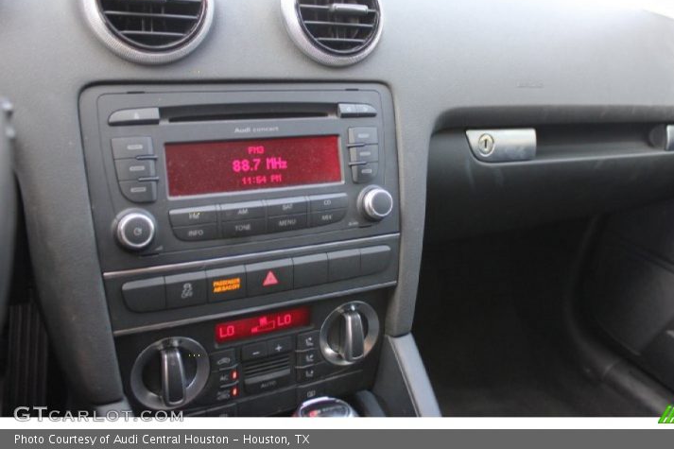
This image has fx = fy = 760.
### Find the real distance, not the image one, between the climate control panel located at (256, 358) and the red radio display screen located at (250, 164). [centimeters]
14.7 cm

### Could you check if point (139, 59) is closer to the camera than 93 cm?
Yes

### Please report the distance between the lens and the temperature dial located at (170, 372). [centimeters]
52.2 cm

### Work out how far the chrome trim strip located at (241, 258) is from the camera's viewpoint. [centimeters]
53.3 cm

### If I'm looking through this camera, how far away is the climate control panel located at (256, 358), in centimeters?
56.8 cm

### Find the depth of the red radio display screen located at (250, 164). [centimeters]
53.8 cm

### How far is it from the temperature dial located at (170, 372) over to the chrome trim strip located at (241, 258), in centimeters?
9.0 cm

